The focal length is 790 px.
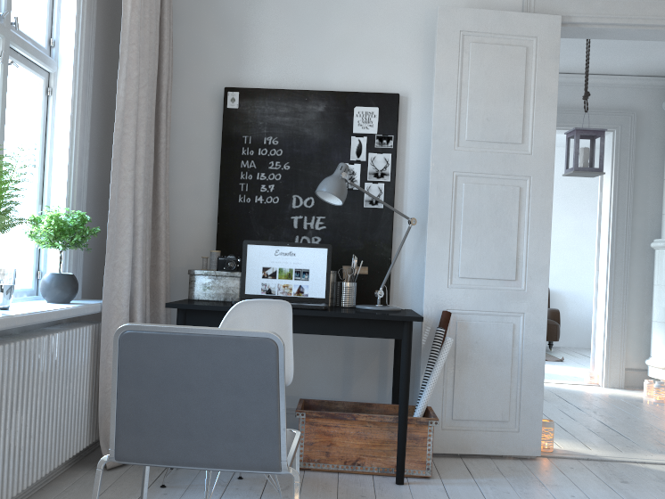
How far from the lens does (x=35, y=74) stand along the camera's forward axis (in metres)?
3.30

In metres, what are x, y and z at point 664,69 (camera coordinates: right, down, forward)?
(2.87, -1.56, 7.01)

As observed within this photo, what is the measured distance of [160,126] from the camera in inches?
159

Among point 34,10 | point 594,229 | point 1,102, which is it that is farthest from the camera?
point 594,229

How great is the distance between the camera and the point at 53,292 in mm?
3170

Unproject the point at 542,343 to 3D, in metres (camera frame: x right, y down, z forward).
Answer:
(1.10, 0.49, 4.20)

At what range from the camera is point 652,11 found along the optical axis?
4.27 metres

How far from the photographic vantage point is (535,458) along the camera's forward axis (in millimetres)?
4232

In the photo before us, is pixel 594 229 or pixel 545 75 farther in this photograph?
pixel 594 229

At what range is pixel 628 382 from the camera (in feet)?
23.8

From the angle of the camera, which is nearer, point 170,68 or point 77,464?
point 77,464

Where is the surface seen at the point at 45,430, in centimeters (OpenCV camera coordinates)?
(-109, 69, 295)

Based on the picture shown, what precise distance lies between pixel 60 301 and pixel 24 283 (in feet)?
0.83

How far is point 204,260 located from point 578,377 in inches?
198

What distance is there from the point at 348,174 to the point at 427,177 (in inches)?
17.0

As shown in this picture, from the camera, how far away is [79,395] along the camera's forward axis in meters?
3.34

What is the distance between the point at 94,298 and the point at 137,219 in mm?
566

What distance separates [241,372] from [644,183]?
6.25 meters

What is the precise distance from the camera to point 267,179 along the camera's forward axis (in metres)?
4.27

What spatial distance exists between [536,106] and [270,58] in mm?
1447

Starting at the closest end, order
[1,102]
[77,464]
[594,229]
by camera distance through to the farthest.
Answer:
[1,102]
[77,464]
[594,229]

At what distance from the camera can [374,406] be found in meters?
3.98

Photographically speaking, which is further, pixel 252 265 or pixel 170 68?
pixel 170 68
